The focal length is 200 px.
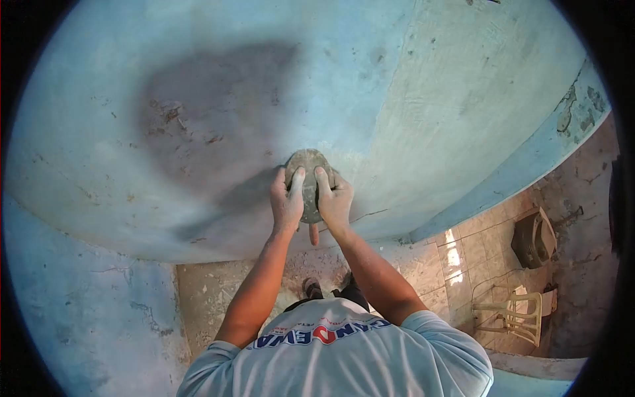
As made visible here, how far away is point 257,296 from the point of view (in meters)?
0.375

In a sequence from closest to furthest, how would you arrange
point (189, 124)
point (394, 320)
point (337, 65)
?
point (337, 65) < point (189, 124) < point (394, 320)

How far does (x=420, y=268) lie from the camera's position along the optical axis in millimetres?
1407

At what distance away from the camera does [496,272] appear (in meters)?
1.296

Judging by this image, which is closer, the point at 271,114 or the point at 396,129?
the point at 271,114

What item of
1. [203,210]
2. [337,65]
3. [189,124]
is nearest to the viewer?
[337,65]

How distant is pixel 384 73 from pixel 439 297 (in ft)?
5.503

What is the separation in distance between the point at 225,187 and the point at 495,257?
2.242 m

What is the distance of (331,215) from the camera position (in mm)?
414

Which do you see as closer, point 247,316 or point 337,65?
point 337,65

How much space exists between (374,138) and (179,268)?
5.651ft

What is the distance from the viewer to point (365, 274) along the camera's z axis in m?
0.399

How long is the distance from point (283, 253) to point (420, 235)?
1.264 m

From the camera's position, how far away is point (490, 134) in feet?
1.282

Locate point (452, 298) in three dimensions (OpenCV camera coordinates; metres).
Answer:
(1.163, 0.779, 1.306)

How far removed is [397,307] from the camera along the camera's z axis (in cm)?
35.5

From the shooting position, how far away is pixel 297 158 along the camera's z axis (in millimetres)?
409

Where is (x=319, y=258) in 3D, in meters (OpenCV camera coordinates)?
(0.025, 0.384, 1.483)

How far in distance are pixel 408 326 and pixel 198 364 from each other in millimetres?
350

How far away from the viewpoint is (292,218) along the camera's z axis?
0.406 metres

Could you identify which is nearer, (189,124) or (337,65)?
(337,65)

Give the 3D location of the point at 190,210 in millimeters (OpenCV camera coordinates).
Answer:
(-407, 14, 574)

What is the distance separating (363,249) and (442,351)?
0.869 feet
